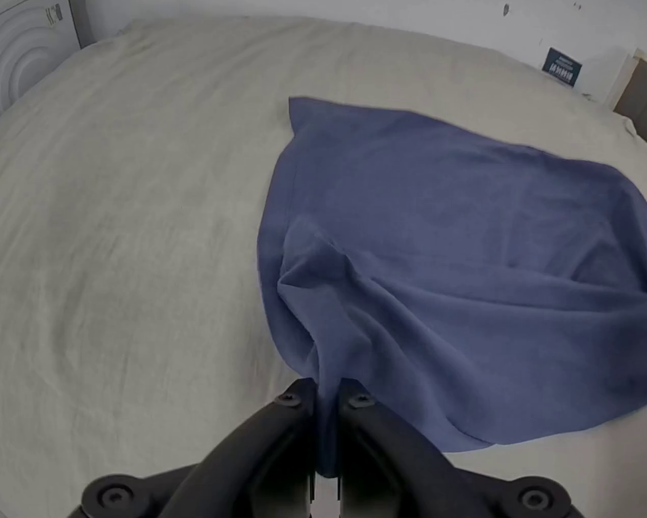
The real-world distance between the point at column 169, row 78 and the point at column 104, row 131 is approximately 15.0 cm.
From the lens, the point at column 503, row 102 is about 40.9 cm away.
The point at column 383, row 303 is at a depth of 16.8 cm.
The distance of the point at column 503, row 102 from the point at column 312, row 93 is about 35.9 cm.
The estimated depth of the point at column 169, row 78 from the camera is 35.8 cm.
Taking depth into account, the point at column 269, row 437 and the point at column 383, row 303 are 11.3 cm apart.
